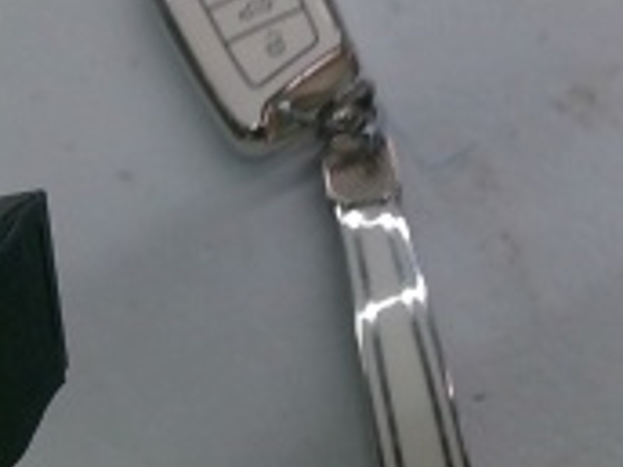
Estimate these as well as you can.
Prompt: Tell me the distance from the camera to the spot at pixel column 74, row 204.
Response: Around 19.1 cm

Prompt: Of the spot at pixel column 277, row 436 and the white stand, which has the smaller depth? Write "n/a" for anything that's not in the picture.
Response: n/a

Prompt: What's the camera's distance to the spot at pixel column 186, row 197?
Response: Around 18.9 cm

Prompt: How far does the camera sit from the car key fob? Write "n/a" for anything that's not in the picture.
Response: Around 19.8 cm

